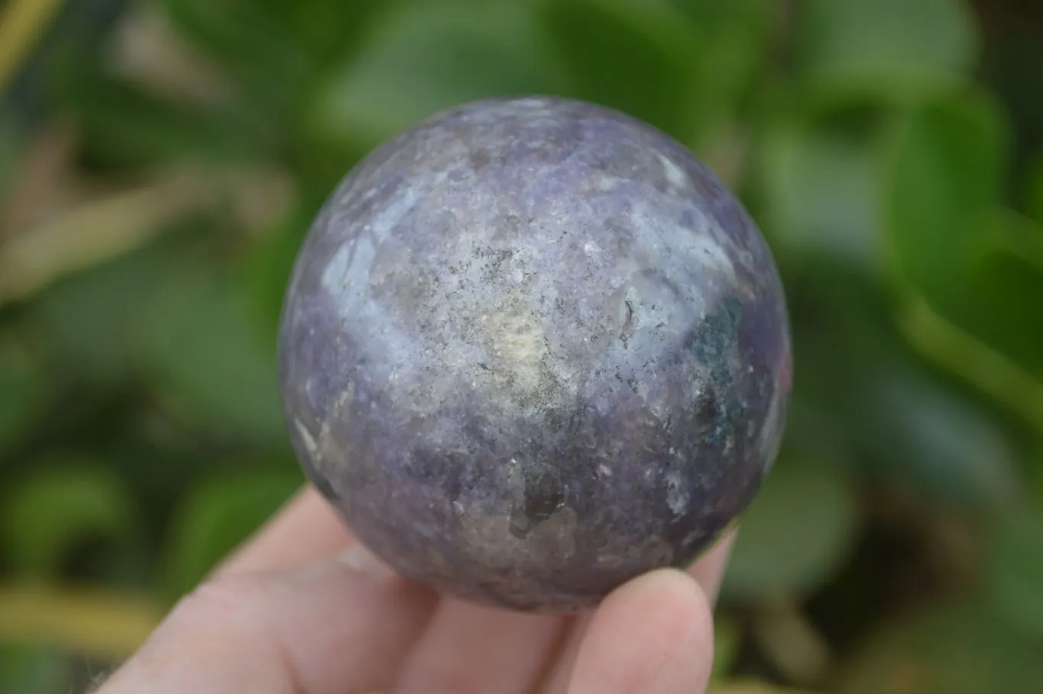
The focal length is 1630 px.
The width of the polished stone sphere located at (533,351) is 6.0 centimetres.
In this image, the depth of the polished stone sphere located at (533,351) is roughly 18.4 centimetres.
